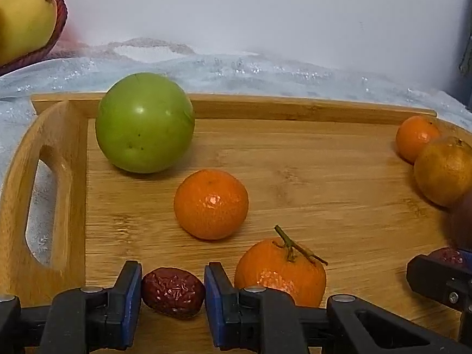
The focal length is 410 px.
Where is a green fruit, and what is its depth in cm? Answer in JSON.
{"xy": [144, 123], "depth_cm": 21.8}
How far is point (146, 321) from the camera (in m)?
0.163
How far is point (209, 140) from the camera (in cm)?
29.1
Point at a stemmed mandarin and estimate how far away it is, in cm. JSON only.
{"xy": [281, 272], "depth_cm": 15.6}
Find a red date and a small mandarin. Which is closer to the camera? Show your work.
Red date: at (173, 291), depth ≈ 15.6 cm
Small mandarin: at (416, 138), depth ≈ 28.2 cm
Depths: 15.6 < 28.2
Answer: red date
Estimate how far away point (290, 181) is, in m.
0.259
